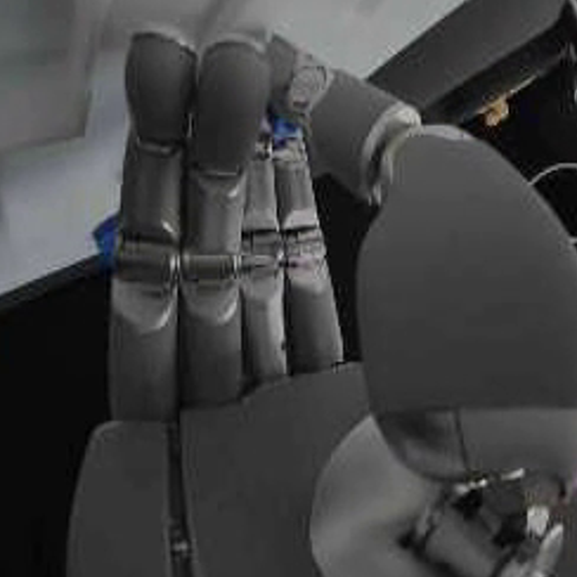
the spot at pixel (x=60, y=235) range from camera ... 20 cm.
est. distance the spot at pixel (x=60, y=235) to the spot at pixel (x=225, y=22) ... 19 cm.
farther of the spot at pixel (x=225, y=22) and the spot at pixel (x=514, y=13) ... The spot at pixel (x=514, y=13).
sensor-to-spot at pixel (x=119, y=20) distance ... 7 cm.
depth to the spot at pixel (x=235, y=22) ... 9 cm.
